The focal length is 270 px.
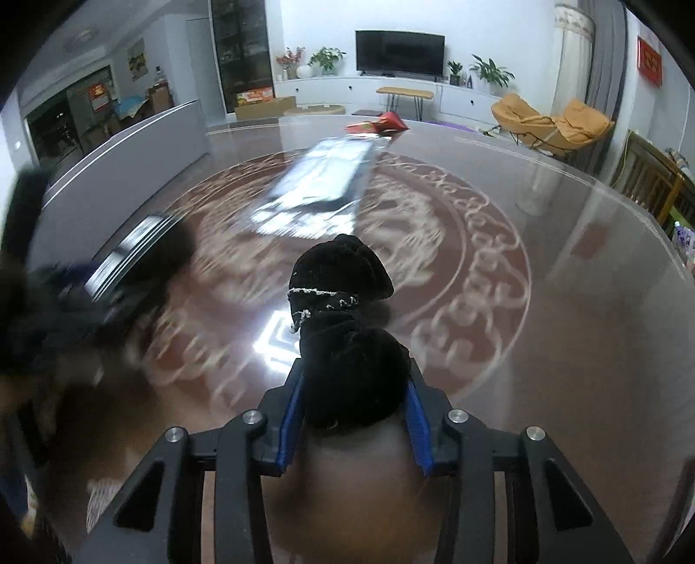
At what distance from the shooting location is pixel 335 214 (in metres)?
0.213

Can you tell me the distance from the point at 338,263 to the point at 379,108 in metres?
2.968

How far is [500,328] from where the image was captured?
0.483ft

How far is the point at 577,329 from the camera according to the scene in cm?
14.2

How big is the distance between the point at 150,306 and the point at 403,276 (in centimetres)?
18.7

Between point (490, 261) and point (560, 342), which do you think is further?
point (490, 261)

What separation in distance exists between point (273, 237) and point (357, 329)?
132mm

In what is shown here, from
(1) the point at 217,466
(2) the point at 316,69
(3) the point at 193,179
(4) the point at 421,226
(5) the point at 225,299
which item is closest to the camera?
(1) the point at 217,466

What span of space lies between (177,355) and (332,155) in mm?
253

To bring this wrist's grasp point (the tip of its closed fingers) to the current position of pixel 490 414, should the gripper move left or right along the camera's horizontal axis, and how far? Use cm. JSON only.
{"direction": "right", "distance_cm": 7.1}

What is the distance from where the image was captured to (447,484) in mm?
97

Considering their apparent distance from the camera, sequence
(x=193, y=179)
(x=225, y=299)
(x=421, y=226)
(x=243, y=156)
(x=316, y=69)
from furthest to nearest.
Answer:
(x=316, y=69) > (x=243, y=156) > (x=193, y=179) > (x=421, y=226) > (x=225, y=299)

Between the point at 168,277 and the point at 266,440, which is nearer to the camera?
the point at 266,440

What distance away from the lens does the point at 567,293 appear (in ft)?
0.533

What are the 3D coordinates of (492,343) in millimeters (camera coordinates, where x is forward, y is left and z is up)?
(142, -84, -27)

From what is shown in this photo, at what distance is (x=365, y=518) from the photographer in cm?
8.9

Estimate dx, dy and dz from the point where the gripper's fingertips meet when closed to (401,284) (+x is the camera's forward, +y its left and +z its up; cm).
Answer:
(4.2, -3.2, 4.5)

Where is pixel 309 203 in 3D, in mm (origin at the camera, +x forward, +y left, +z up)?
(217, 35, 81)

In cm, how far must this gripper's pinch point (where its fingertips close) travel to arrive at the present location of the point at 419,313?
5.6

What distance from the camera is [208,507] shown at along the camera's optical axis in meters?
0.087

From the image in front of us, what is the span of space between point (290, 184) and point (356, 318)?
0.182 meters

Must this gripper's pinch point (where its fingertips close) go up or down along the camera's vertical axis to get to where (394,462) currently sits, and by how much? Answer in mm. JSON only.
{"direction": "down", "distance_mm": 40}

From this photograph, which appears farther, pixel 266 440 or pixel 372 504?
pixel 372 504

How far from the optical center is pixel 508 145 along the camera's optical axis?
1.233 feet

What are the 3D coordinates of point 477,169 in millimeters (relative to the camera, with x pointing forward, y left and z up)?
(287, -164, 166)

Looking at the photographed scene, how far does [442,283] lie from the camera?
6.72 inches

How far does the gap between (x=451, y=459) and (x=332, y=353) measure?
58mm
